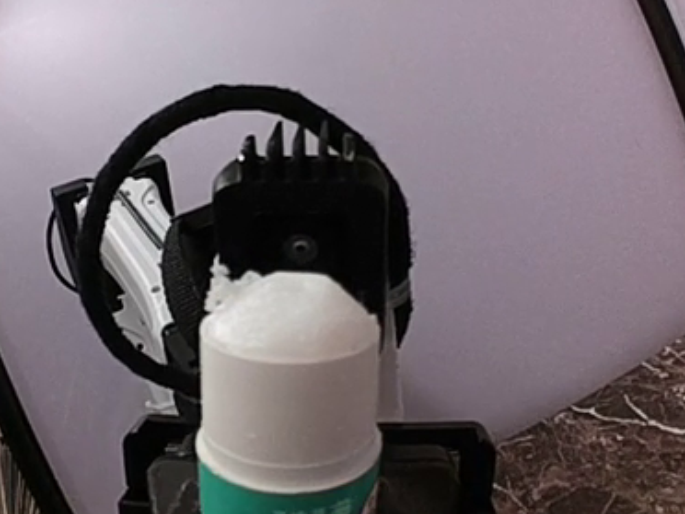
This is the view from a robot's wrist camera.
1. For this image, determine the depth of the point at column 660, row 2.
798 millimetres
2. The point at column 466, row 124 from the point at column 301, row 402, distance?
746 millimetres
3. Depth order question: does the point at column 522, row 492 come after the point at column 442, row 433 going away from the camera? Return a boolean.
true
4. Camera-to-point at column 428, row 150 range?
767 millimetres
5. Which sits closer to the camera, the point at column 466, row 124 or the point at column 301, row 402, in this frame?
the point at column 301, row 402
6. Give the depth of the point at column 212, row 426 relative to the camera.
73 millimetres
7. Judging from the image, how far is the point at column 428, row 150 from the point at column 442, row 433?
628 millimetres
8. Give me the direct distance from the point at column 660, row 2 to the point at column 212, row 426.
954 millimetres
